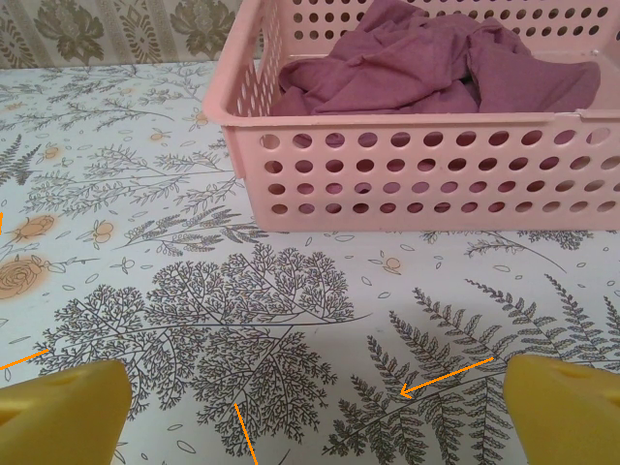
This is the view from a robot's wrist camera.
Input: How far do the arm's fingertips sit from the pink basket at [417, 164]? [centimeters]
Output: 12.0 cm
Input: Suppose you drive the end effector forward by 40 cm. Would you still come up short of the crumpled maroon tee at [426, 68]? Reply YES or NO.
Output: NO
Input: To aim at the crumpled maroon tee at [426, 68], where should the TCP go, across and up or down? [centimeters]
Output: right: 6.9 cm / up: 6.5 cm
